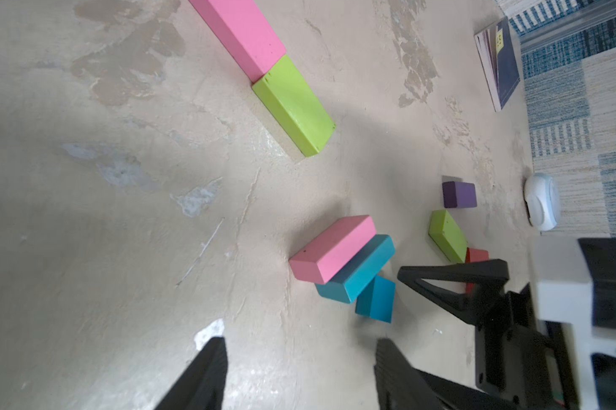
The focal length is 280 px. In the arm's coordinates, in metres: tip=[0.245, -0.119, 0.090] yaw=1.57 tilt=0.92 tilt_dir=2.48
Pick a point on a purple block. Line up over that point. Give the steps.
Purple block: at (459, 191)
Where the gripper would land: (221, 318)
Gap right in the picture ≈ 0.276 m
Gap up in the picture ≈ 0.099 m
Picture right, in the arm's axes = (cos(yaw), sin(yaw)) = (cos(1.57), sin(1.57)) = (0.001, 1.000)
Picture up, in the arm's axes = (-sin(yaw), cos(yaw)) = (-1.000, 0.001)
Move = gap right × picture right + gap up × picture up = 0.276 × (0.001, 1.000) + 0.099 × (-1.000, 0.001) = (-0.099, 0.276) m
Target = tip + move = (0.245, -0.119) + (-0.099, 0.276) = (0.146, 0.157) m
Distance to move = √((-0.099)² + 0.276²) = 0.293 m
Lined up to begin with (within 0.02 m)? 0.293 ≥ 0.02, so no
